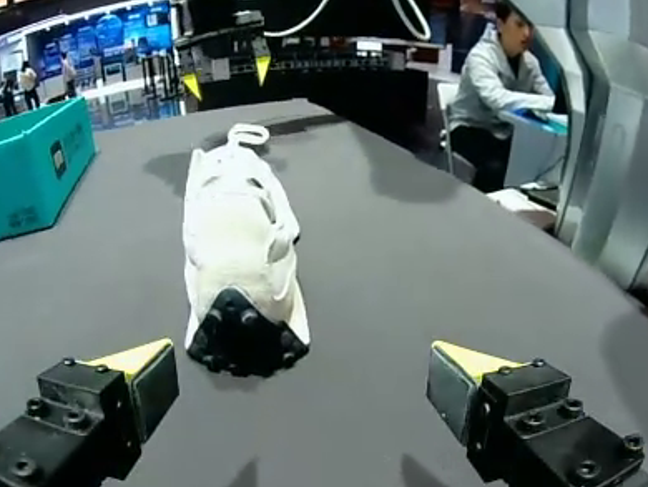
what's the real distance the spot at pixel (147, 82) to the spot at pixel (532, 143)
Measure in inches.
I get 199.7in.
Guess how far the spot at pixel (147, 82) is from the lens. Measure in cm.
The spot at pixel (147, 82) sits about 430.3cm away.
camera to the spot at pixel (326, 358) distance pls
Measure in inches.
Its depth is about 9.7in.
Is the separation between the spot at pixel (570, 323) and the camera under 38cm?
yep
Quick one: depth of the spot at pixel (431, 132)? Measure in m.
The spot at pixel (431, 132) sits about 3.087m away.
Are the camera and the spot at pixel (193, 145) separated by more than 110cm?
nope
